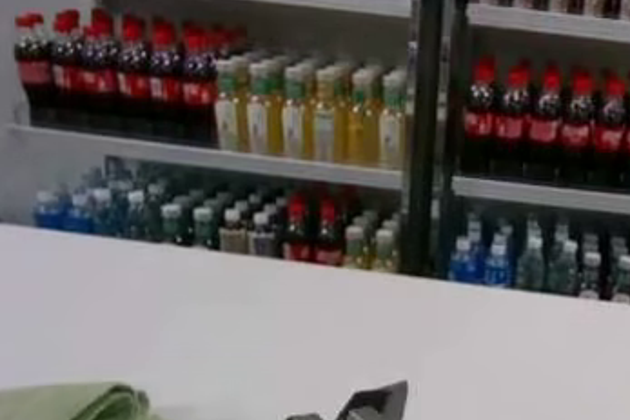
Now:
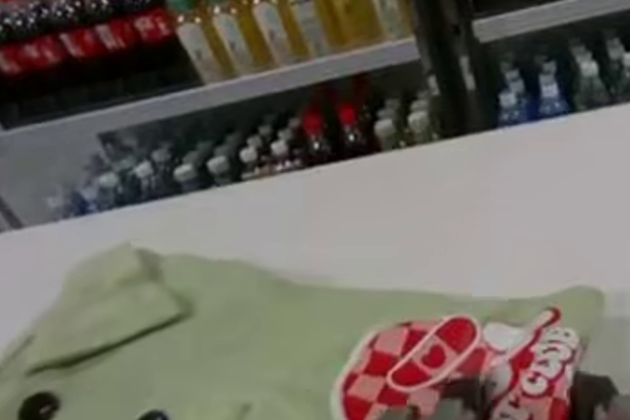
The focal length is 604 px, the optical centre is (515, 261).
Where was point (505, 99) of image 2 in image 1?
[461, 243]
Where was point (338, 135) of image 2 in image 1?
[314, 225]
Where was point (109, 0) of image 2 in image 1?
[170, 62]
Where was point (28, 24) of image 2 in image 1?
[96, 57]
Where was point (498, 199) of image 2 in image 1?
[393, 326]
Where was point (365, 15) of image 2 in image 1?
[371, 143]
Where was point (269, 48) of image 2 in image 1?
[284, 141]
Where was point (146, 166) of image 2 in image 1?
[139, 194]
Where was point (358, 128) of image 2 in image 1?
[333, 225]
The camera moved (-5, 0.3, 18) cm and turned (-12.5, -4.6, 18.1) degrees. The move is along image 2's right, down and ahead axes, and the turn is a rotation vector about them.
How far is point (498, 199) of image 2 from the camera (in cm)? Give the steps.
Same point in image 1: (393, 326)
Lens distortion: small
Corrected for the turn = (393, 326) rotated by (12.5, 4.6, -18.1) degrees = (448, 222)
Parallax in x = 448 - 498 = -50 px
Pixels from centre = 448 - 515 = -67 px
Depth = (focal length × move right - pixels from centre × move ahead) / parallax = (604 × (-5) - (-67) × 18) / (-50) = (-3020 - (-1206)) / (-50) = -1814 / (-50) = 36.3 cm
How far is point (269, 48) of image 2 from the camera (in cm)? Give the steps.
Same point in image 1: (284, 141)
Lens distortion: small
Corrected for the turn = (284, 141) rotated by (12.5, 4.6, -18.1) degrees = (279, 79)
Parallax in y = 79 - 48 = 31 px
Pixels from centre = 79 - 261 = -182 px
Depth = (focal length × move down - pixels from centre × move ahead) / parallax = (604 × 0.3 - (-182) × 18) / 31 = (181.2 - (-3276)) / 31 = 3457.2 / 31 = 111.5 cm
